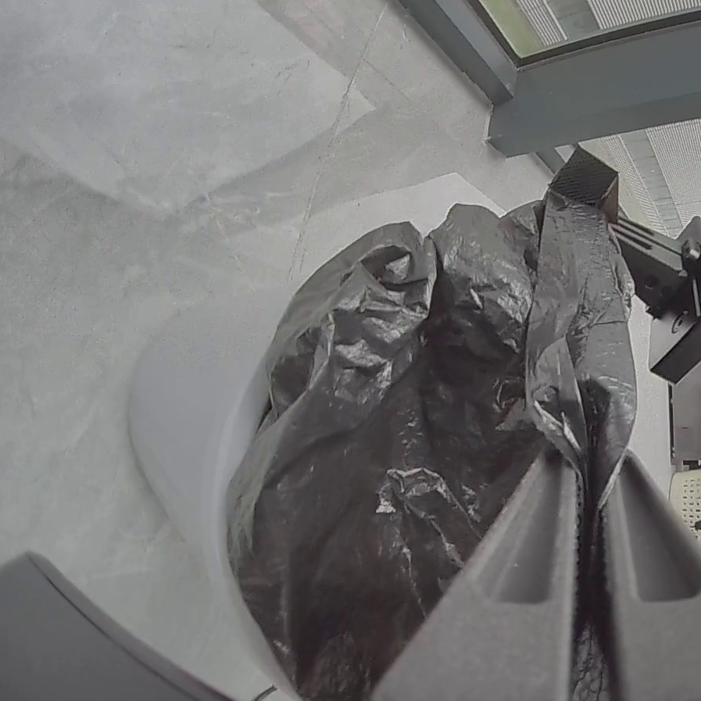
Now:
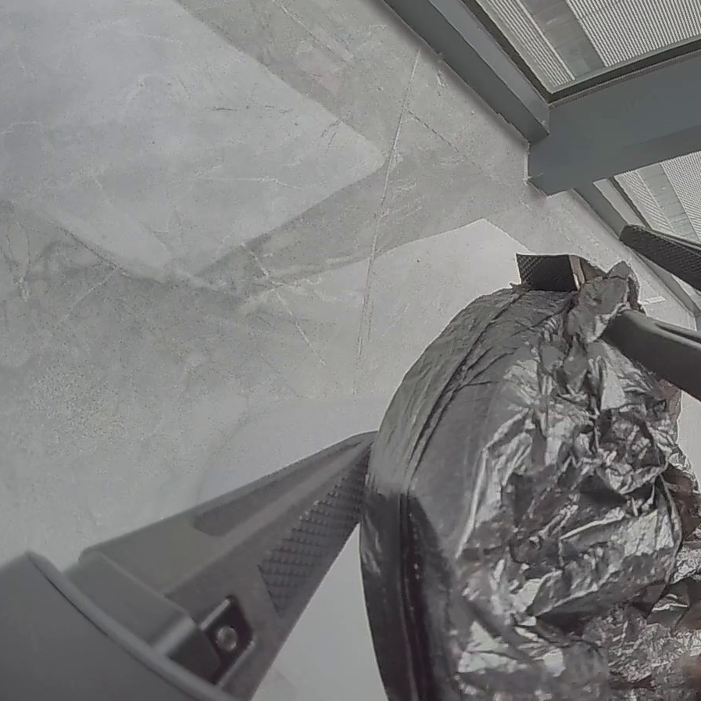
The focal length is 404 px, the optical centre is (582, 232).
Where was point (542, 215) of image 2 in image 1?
[498, 174]
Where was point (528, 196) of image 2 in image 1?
[486, 155]
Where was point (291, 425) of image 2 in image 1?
[215, 340]
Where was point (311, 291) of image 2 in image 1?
[248, 220]
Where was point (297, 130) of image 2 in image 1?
[253, 70]
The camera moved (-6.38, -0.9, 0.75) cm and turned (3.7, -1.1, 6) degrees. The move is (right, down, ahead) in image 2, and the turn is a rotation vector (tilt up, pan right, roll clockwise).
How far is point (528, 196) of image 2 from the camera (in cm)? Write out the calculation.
In image 1: (486, 155)
Lens distortion: small
With the camera's turn undone = (486, 155) rotated by (-3.7, 1.1, -6) degrees = (489, 192)
Parallax in x = 489 − 528 = -39 px
Pixels from centre = 489 − 582 = -93 px
Depth = (focal length × move right − pixels from centre × move ahead) / parallax = (404 × (-6.38) − (-93) × 0.75) / (-39) = (-2577.52 − (-69.75)) / (-39) = -2507.77 / (-39) = 64.3 cm
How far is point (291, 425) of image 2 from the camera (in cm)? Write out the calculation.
In image 1: (215, 340)
Lens distortion: too large to triangulate
Depth by eye ≈ 23.6 cm
